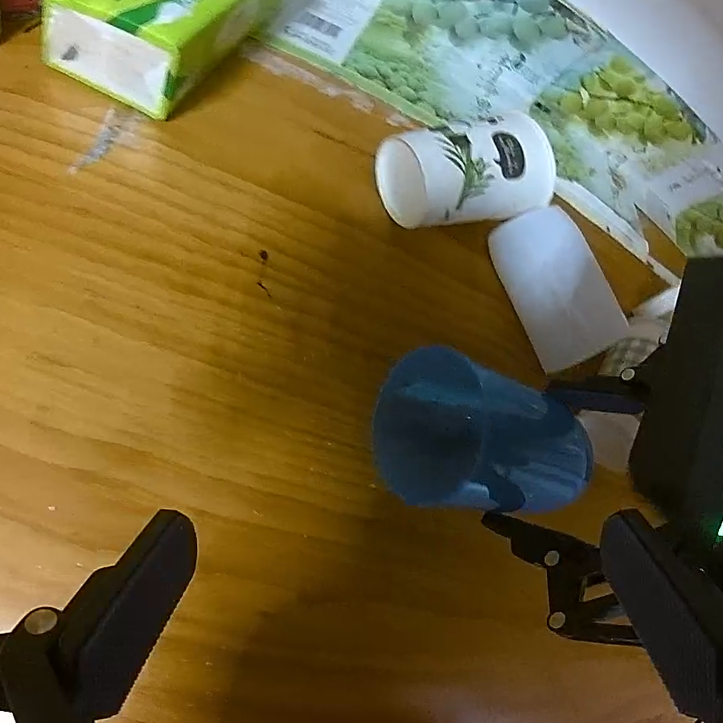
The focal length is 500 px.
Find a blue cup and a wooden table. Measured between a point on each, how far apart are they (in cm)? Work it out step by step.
Blue cup: at (474, 432), depth: about 20.0 cm
Wooden table: at (31, 319), depth: about 17.4 cm
Gap across the image: about 19.8 cm
Depth gap = 20.0 - 17.4 = 2.6 cm
Straight-line distance = sqrt(gap across the image^2 + depth gap^2) = sqrt(19.8^2 + 2.6^2) = 20.0 cm
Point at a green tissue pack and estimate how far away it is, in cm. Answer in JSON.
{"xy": [168, 6], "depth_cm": 16.6}
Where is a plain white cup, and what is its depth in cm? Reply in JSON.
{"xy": [554, 287], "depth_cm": 26.2}
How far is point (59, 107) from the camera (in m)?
0.192
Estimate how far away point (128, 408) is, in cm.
18.9
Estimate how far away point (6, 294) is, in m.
0.170
